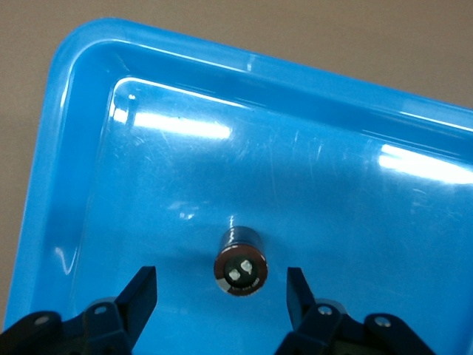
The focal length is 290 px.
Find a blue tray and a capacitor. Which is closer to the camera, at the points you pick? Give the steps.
Blue tray: pixel (176, 138), depth ≈ 19.1 cm
Capacitor: pixel (240, 266), depth ≈ 15.4 cm
Comparison: 15.4 < 19.1
Answer: capacitor
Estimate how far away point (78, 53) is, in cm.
15.7
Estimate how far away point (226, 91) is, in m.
0.18
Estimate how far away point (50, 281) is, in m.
0.18
